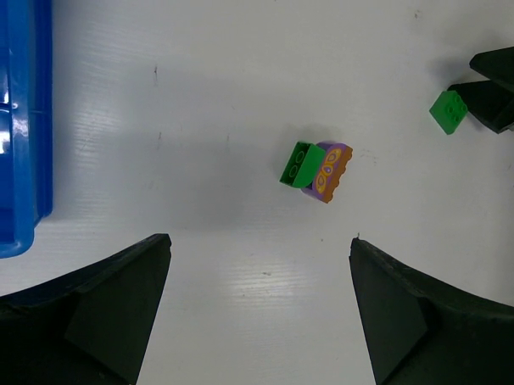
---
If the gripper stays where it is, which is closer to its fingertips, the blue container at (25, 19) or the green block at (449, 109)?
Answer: the blue container
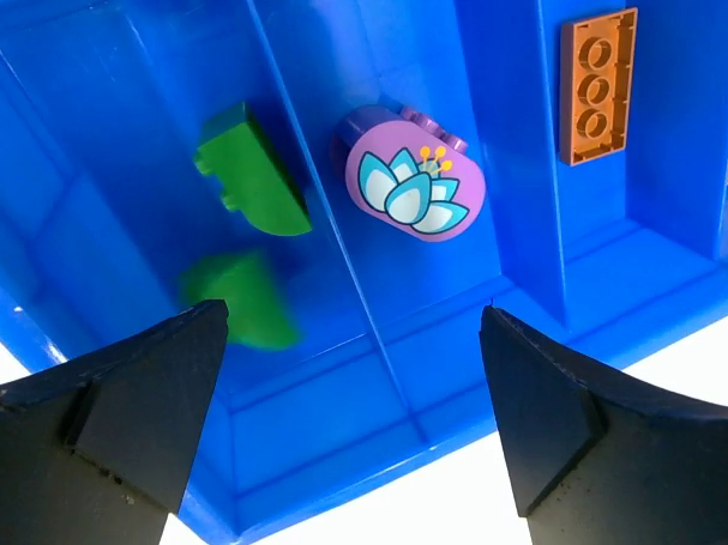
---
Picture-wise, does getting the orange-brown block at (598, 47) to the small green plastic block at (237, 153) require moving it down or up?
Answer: down
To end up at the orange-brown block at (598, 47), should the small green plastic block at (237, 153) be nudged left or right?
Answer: right
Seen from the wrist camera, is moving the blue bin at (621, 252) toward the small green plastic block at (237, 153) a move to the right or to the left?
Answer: left
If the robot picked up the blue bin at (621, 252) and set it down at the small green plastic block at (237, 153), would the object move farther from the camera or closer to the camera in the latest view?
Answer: closer
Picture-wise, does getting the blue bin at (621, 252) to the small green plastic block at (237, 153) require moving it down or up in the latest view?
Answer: up
